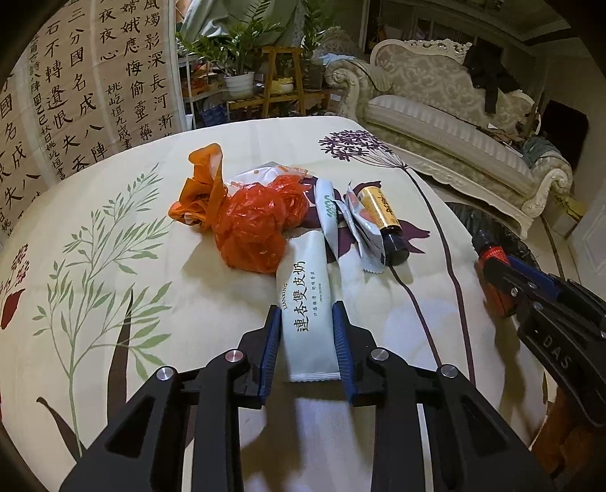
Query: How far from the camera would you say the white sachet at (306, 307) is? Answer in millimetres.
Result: roughly 121 millimetres
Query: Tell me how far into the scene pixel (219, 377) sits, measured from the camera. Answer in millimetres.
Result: roughly 65 millimetres
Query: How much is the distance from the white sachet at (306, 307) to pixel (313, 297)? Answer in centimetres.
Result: roughly 0.7 centimetres
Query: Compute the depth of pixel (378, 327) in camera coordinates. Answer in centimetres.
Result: roughly 13.1 centimetres
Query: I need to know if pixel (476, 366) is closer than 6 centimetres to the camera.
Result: no
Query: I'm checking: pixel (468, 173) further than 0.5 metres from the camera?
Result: yes
